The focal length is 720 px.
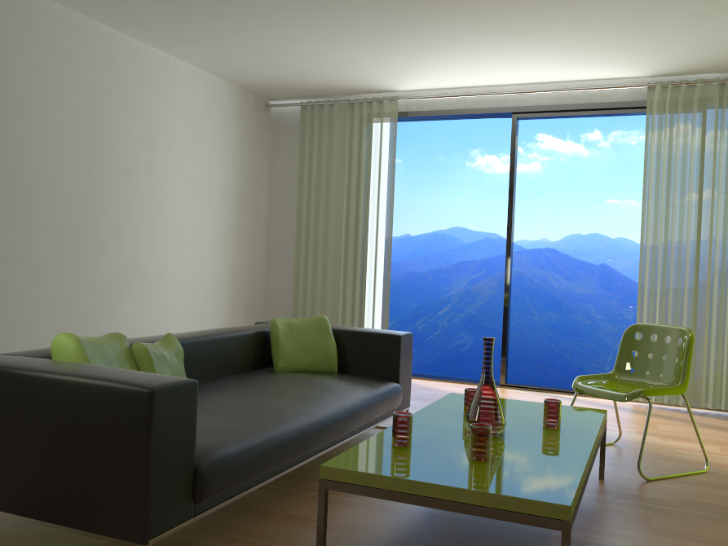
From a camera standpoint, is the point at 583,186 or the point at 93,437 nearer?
the point at 93,437

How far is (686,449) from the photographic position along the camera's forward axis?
14.4 ft

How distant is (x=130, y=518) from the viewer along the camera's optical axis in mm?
2184

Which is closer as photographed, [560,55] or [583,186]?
[560,55]

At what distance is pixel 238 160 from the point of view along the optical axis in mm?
6732

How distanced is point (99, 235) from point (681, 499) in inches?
156

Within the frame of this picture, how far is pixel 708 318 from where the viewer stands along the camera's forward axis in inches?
223

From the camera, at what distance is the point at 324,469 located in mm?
2407

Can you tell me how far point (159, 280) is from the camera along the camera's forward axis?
5.72m

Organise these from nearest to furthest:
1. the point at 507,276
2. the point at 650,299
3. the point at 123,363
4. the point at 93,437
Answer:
1. the point at 93,437
2. the point at 123,363
3. the point at 650,299
4. the point at 507,276

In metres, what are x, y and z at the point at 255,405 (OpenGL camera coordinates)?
(-0.49, -0.60, -3.24)

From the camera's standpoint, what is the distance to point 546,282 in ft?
40.4

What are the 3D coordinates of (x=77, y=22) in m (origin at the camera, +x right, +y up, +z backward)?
(-1.92, 1.68, -4.80)

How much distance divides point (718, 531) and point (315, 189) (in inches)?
189

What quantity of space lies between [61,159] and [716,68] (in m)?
4.82

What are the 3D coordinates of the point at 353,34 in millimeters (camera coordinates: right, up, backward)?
(-75, 1668, -5055)

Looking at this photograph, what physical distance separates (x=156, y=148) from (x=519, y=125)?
822cm

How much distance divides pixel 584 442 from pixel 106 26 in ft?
13.8

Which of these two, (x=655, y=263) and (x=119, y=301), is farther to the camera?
(x=655, y=263)

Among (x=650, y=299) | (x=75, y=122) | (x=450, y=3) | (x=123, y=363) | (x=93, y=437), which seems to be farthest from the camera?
(x=650, y=299)

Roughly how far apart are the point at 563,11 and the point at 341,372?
260cm

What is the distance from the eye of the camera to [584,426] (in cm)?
324

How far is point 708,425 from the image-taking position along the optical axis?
5152mm
